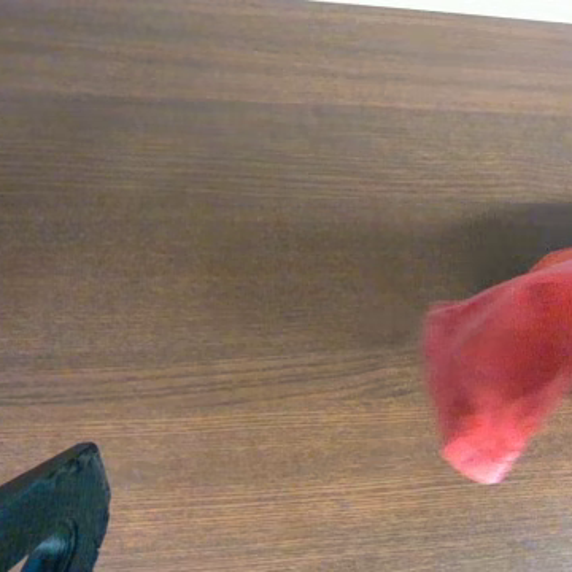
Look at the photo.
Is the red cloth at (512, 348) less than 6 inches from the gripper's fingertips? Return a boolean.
True
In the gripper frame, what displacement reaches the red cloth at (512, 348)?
Right by 2.2 inches, down by 1.2 inches and forward by 3.5 inches
